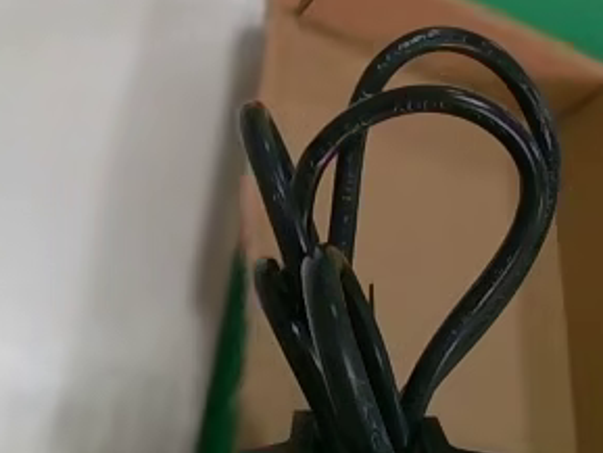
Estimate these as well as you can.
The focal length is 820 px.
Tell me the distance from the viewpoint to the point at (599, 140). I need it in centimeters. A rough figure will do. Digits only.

45

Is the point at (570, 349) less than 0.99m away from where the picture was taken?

Yep.

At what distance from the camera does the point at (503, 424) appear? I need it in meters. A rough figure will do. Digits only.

0.39

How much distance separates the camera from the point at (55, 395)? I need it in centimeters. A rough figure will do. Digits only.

31

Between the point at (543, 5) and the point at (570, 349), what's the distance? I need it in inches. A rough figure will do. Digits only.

9

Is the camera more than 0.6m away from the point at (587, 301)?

Nope.

